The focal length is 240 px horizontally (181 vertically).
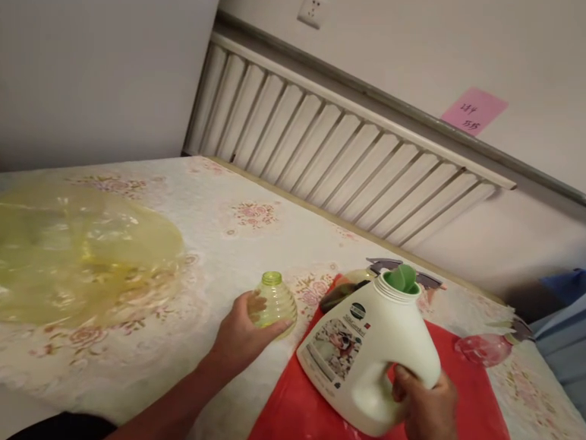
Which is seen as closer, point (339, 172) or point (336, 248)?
point (336, 248)

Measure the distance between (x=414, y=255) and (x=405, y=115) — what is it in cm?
74.2

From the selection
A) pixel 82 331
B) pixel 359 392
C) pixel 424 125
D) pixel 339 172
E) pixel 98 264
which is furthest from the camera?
pixel 339 172

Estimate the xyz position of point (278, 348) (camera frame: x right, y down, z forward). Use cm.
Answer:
(-2.5, 30.2, 42.2)

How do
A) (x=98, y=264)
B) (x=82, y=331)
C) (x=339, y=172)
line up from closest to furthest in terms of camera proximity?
(x=82, y=331), (x=98, y=264), (x=339, y=172)

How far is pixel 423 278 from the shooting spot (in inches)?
19.00

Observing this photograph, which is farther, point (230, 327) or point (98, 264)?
point (98, 264)

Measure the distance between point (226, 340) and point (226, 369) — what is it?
0.132ft

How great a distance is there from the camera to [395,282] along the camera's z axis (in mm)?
288

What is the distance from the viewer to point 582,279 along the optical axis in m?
0.768

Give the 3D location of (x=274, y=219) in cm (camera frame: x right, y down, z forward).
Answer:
(-5.4, 0.0, 82.5)

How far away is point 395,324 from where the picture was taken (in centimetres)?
27.7

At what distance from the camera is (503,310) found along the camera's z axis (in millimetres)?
877

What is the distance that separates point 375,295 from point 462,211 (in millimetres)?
815

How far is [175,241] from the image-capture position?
1.576ft

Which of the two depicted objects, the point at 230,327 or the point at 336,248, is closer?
the point at 230,327

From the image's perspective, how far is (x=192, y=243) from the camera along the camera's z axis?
585 mm

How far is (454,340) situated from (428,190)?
25.90 inches

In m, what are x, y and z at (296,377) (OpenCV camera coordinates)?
(0.007, 0.339, 0.382)

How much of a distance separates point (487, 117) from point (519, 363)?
1006mm

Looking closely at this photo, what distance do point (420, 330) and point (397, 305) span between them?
0.052 metres

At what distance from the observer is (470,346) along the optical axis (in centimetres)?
55.6

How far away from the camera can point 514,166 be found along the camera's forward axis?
734 millimetres
